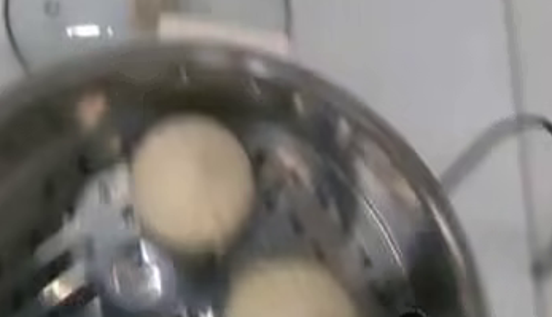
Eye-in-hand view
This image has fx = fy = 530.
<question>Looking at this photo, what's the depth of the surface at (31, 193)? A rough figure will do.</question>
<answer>Looks like 28 cm.</answer>
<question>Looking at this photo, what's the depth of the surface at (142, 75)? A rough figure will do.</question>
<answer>Looks like 28 cm.</answer>
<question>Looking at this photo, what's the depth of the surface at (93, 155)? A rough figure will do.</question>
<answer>Looks like 28 cm.</answer>
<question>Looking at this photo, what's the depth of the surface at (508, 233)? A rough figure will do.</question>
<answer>Looks like 53 cm.</answer>
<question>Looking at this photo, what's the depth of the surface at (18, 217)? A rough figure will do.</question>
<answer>Looks like 27 cm.</answer>
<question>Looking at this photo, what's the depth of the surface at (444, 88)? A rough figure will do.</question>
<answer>Looks like 58 cm.</answer>
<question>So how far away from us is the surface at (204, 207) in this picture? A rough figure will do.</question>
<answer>That's 28 cm.</answer>
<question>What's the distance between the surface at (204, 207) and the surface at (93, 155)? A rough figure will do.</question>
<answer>About 7 cm apart.</answer>
